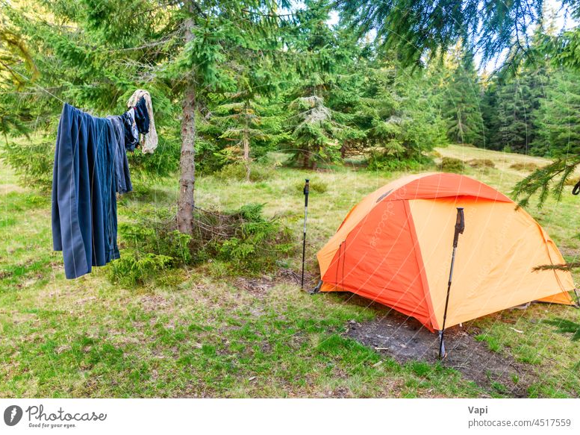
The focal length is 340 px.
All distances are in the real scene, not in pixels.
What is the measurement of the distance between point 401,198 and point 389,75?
6.23ft

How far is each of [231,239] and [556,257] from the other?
13.1 feet

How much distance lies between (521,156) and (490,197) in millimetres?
1133

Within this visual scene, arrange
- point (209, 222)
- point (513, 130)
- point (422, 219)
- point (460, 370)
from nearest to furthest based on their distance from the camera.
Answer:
point (513, 130) → point (460, 370) → point (422, 219) → point (209, 222)

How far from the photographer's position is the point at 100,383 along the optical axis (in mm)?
2639

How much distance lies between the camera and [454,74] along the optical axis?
2.69 meters

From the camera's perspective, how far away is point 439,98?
2.90m

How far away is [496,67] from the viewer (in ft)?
8.48

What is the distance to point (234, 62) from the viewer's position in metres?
4.12

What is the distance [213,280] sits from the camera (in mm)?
4426

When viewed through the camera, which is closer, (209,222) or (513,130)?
(513,130)

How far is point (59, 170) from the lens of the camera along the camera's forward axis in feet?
6.61

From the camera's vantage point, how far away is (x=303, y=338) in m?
3.36

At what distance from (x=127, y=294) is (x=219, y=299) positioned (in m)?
1.08

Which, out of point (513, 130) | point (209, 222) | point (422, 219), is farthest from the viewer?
point (209, 222)

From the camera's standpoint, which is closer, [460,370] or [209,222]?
[460,370]

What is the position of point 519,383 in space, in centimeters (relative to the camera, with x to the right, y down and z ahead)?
(188, 137, 283)

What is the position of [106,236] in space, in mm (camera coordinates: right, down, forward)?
(-1309, 139, 2435)

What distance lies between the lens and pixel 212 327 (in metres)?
3.51

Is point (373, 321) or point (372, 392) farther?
point (373, 321)

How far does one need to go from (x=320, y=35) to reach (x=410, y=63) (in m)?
1.35

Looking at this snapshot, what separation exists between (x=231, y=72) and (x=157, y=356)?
10.2ft

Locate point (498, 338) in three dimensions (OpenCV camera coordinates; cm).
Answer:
(208, 121, 344)
